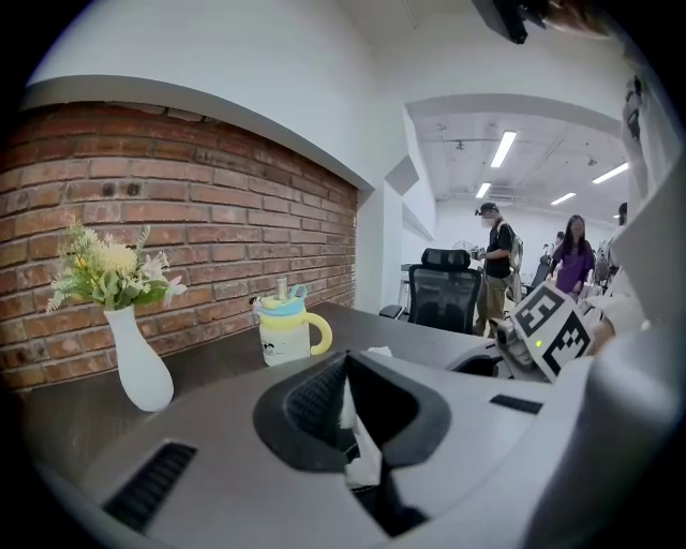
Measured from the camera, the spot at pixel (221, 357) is 35 centimetres away.
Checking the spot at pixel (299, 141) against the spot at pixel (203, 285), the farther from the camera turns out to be the spot at pixel (299, 141).
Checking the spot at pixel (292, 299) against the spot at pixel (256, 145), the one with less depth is the spot at pixel (292, 299).
